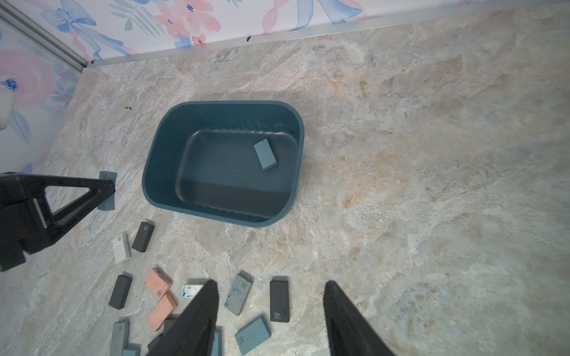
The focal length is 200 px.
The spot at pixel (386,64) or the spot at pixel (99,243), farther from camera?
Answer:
The spot at pixel (99,243)
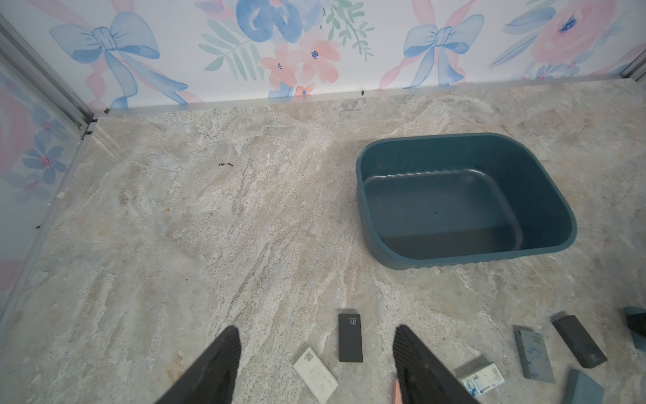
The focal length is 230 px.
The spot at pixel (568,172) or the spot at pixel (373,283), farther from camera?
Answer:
The spot at pixel (568,172)
